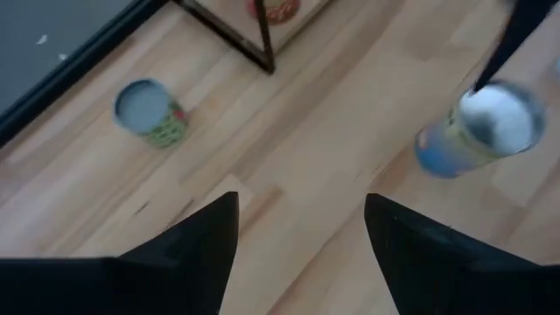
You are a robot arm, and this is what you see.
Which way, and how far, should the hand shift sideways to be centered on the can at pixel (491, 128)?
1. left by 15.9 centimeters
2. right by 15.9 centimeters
2. right by 15.9 centimeters
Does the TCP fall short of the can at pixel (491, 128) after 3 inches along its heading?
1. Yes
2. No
1. Yes
